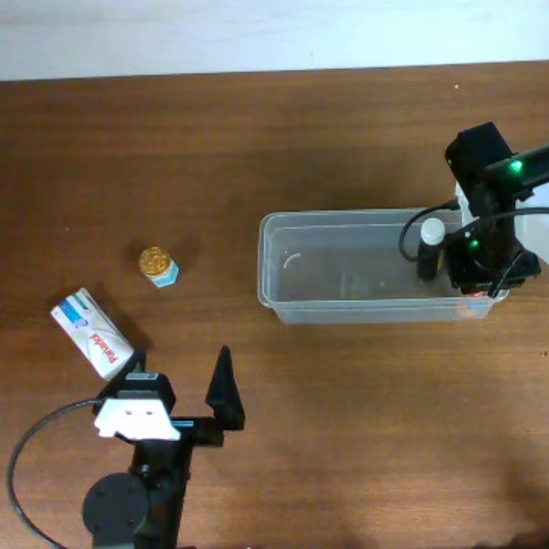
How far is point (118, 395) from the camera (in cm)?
72.7
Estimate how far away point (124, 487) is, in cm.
60.2
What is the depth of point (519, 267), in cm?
78.2
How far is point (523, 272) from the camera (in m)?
0.78
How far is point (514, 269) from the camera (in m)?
0.78
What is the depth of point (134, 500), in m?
0.60
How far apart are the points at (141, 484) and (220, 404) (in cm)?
11.7
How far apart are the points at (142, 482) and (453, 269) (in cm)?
38.4
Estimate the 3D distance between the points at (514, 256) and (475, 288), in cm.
6.8
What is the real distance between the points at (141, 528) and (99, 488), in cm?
5.0
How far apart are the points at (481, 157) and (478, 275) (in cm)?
14.5
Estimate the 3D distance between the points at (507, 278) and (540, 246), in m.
0.18
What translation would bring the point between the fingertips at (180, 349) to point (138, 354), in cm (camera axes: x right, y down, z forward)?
-4.7, 0.5, 0.0
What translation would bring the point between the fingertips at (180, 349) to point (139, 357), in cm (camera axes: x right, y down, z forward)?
-4.7, 0.9, 0.4
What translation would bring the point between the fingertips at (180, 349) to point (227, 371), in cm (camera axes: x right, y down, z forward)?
5.5, 2.1, -1.4
